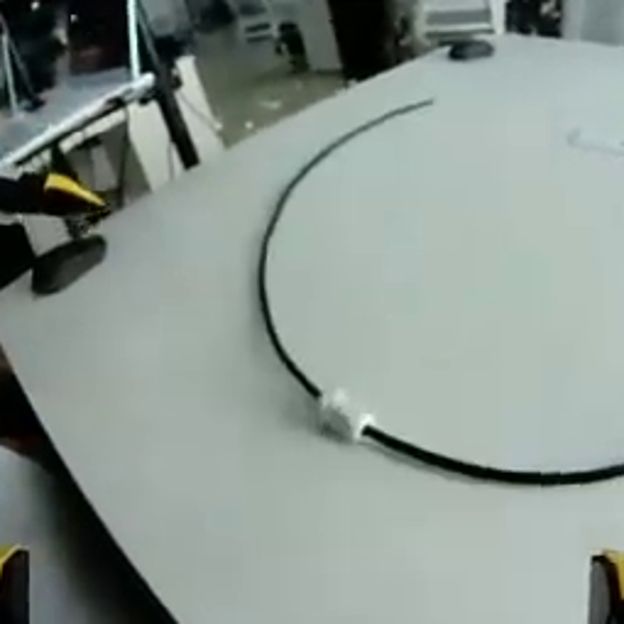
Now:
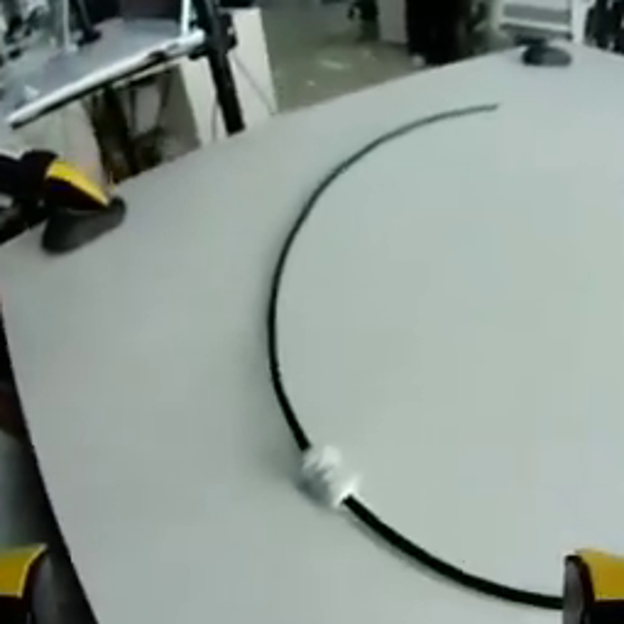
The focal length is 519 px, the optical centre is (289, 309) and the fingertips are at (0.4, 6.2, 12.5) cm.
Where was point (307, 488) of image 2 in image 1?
[327, 429]
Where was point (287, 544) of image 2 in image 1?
[318, 480]
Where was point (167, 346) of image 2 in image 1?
[171, 343]
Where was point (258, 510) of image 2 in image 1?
[284, 457]
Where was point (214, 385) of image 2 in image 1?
[221, 365]
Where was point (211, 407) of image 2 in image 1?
[223, 383]
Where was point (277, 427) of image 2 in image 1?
[288, 385]
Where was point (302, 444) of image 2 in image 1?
[313, 393]
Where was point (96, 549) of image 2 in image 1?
[138, 528]
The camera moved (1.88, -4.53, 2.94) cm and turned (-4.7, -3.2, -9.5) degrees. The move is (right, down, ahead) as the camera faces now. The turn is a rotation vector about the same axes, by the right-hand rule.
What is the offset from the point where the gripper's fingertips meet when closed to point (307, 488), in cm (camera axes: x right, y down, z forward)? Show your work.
Match in image 1: (327, 429)
Lens distortion: small
With the camera's turn undone = (327, 429) rotated by (4.7, 3.2, 9.5) degrees = (339, 392)
Parallax in y = 392 - 488 = -96 px
Pixels from centre = 392 - 309 = 83 px
Depth = (focal length · move down - pixels from centre · move ahead) / parallax = (519 · (-4.53) - 83 · 2.94) / (-96) = (-2351.07 - 244.02) / (-96) = -2595.09 / (-96) = 27.0 cm
Right of the camera ≈ 1.0 cm
Down from the camera ≈ 9.7 cm
From the fingertips = (right, down, depth) - fingertips = (1.0, 9.7, 27.0) - (0.4, 6.2, 12.5) = (0.6, 3.5, 14.5) cm
Between the fingers? no
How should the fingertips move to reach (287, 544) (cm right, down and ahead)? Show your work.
Match in image 1: (318, 480)
Lens distortion: too large to triangulate
Depth ≈ 23.7 cm
Right of the camera ≈ -0.1 cm
Down from the camera ≈ 11.6 cm
From the fingertips = (right, down, depth) - fingertips = (-0.1, 11.6, 23.7) - (0.4, 6.2, 12.5) = (-0.5, 5.4, 11.2) cm
Between the fingers? no
